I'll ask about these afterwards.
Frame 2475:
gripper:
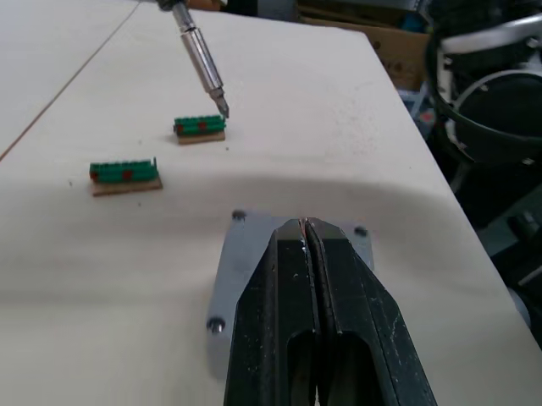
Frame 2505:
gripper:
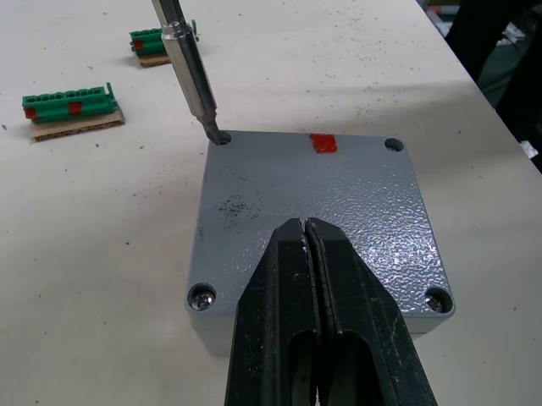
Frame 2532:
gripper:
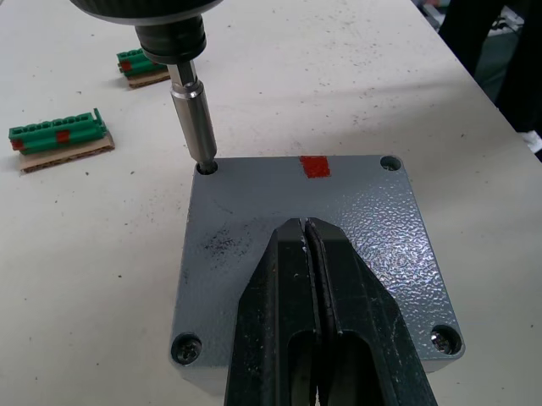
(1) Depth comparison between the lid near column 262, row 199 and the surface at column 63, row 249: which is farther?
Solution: the surface at column 63, row 249
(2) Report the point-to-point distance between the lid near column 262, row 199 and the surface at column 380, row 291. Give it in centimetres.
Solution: about 5.4 centimeters
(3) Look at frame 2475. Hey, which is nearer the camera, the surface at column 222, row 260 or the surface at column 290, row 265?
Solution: the surface at column 290, row 265
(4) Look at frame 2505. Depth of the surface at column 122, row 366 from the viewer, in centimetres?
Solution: about 12.2 centimeters
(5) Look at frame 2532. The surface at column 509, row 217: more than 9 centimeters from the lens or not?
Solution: yes
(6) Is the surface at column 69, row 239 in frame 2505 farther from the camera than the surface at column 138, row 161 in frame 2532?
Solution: no
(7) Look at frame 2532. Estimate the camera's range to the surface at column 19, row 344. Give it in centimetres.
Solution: about 13.0 centimeters
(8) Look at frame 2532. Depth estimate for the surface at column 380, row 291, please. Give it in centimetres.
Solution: about 7.2 centimeters
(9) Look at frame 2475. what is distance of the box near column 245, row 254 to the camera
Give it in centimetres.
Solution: about 17.8 centimeters
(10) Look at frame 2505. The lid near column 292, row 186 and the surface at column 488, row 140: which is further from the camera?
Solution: the surface at column 488, row 140
